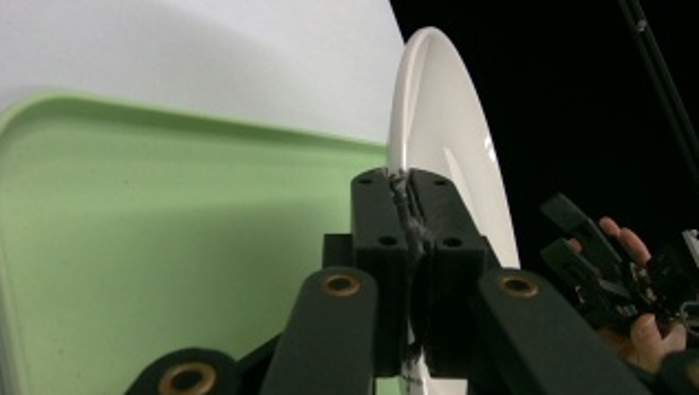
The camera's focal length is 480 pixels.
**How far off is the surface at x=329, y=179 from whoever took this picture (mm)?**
Roughly 331mm.

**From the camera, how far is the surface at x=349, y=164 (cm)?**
Approximately 36.7cm.

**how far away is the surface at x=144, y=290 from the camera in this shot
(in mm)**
About 177mm from the camera.

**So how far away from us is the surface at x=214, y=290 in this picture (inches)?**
8.2in from the camera.

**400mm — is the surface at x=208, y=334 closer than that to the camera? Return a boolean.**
True

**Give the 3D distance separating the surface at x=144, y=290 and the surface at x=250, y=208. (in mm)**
Looks like 77mm.

